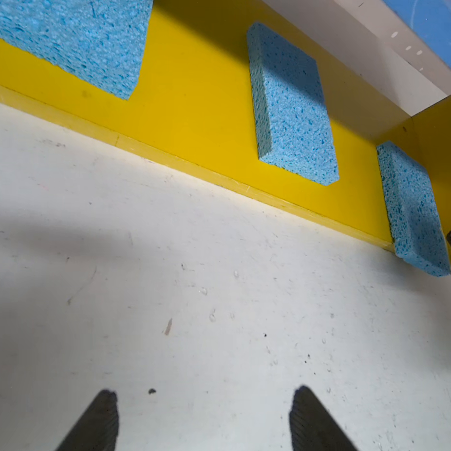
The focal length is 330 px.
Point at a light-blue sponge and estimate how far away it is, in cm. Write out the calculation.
Pixel: (417, 236)
Opposite edges: (395, 145), (426, 271)
Size in the image = √((426 − 395)² + (271 − 145)²) = 130 px
Physical size ≈ 12.5 cm
Depth = focal length × physical size ÷ size in the image = 330 × 12.5 ÷ 130 = 31.7 cm
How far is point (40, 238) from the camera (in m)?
0.151
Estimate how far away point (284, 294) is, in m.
0.226
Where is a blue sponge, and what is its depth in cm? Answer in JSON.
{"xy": [64, 0], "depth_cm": 16.6}
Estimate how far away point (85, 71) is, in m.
0.171
